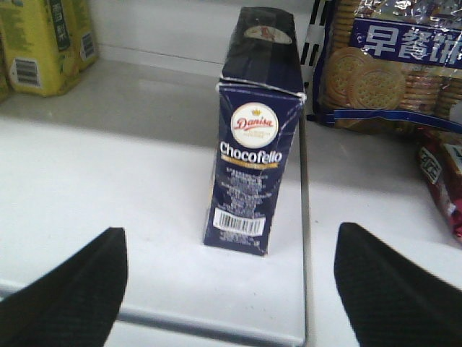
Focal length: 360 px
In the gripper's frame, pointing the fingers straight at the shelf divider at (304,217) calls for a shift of 2.4 in to the right and 2.7 in down.
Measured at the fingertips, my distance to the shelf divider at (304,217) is 6.7 in.
